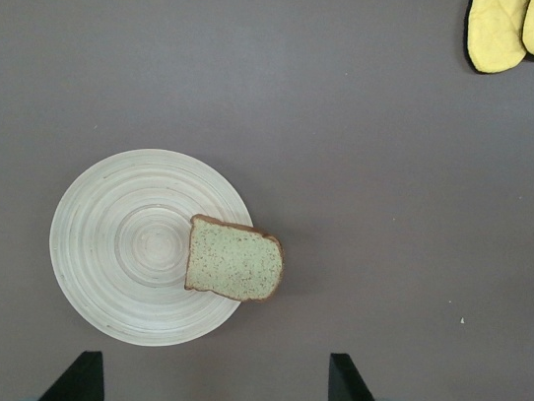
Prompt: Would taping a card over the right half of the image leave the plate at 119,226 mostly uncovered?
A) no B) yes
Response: B)

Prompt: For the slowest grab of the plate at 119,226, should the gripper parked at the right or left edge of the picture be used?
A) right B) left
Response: A)

